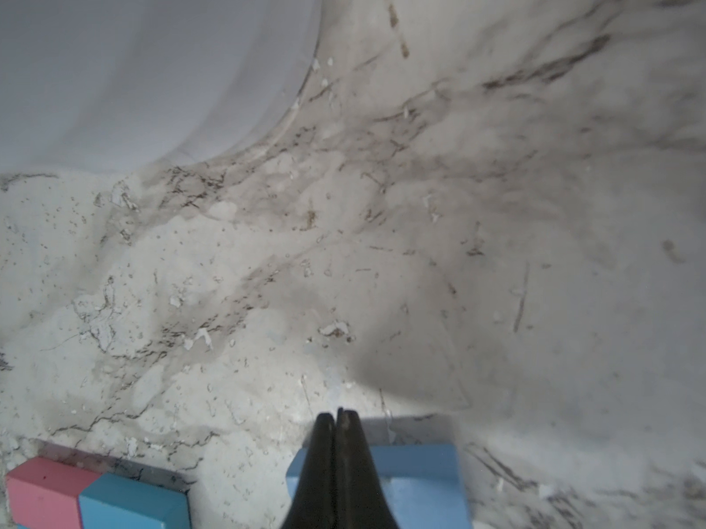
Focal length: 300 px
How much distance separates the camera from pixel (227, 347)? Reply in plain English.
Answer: Close to 12.4 cm.
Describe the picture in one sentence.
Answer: A dark gripper points over a worn, marble-patterned surface with coloured blocks along the bottom and a rounded white object at the top left.
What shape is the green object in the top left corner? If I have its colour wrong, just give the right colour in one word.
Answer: White
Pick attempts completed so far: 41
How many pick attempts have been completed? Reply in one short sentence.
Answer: 41 pick attempts have been completed.
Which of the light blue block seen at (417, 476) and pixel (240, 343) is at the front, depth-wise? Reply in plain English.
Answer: The light blue block seen at (417, 476).
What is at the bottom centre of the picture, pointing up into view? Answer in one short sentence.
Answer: It is the dark, pointed tip of the gripper.
